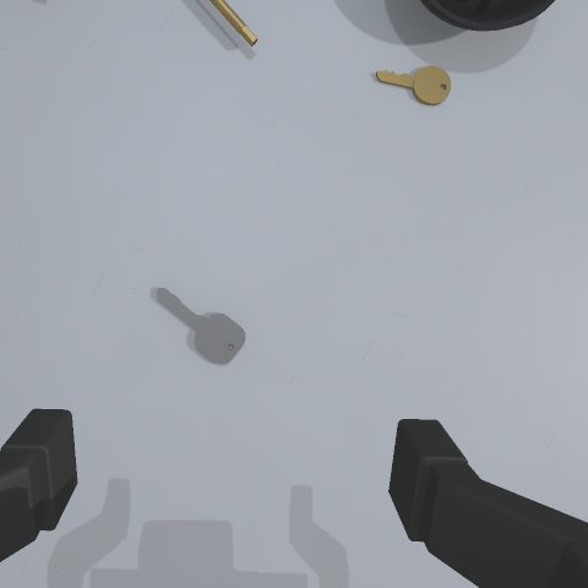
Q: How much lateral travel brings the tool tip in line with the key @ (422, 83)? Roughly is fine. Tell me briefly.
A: About 11 centimetres right.
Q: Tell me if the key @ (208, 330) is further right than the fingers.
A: Nope.
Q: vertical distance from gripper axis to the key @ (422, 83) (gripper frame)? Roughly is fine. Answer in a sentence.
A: Shift 12 centimetres up to line up.
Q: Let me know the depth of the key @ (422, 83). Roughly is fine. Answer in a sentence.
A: The depth is 29 centimetres.
